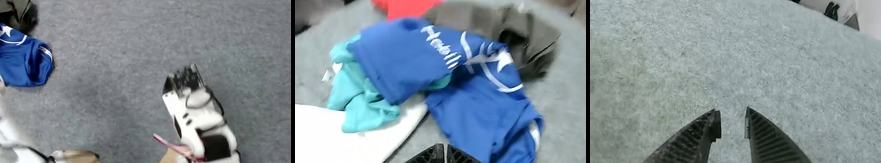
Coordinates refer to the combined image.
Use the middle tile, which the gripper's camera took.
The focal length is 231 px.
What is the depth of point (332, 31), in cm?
40.1
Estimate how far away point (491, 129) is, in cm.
29.1
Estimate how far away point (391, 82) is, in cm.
28.1
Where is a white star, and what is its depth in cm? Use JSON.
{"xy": [504, 59], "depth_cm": 32.5}
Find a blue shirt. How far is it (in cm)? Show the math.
Pixel: (473, 105)
Opposite edges: (374, 26), (540, 136)
Size in pixels = √((540 - 374)² + (136 - 26)²) = 199 px
Actual size ≈ 25.9 cm
Distance = focal length × actual size / size in pixels = 231 × 25.9 / 199 = 30.1 cm
